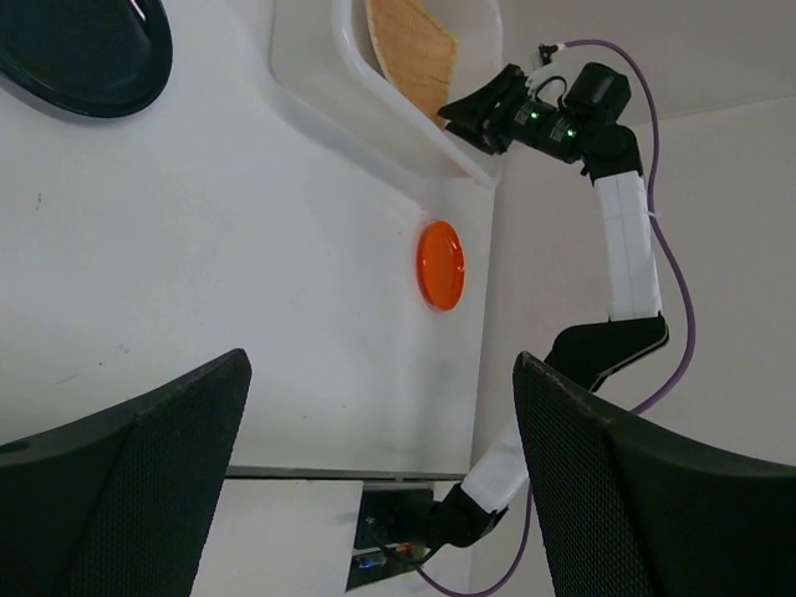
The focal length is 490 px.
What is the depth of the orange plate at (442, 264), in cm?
81.7
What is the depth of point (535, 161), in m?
1.082
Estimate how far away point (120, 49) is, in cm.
36.5
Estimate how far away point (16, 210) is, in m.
0.319
